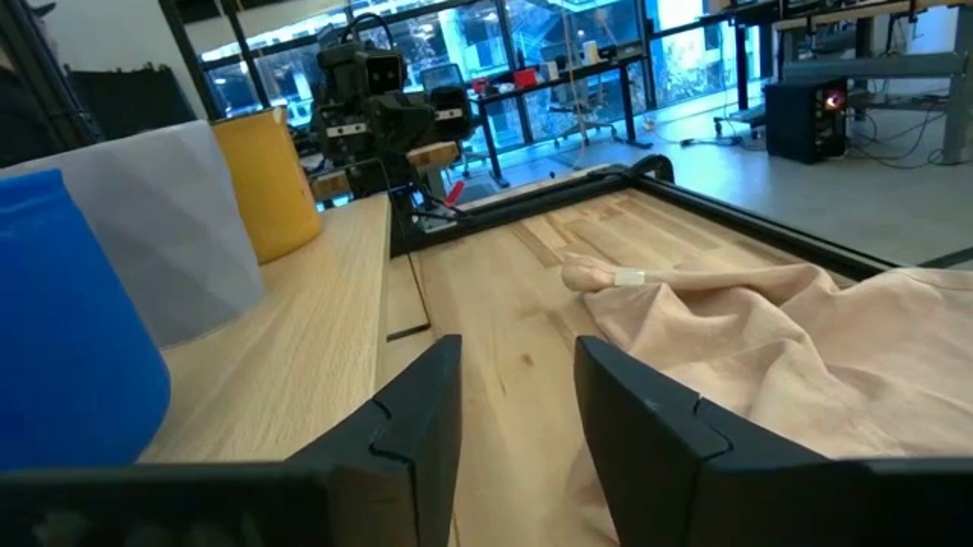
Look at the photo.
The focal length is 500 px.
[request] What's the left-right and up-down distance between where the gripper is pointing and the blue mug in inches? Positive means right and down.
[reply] [-4.9, 0.7]
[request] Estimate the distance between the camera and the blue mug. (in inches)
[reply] 5.5
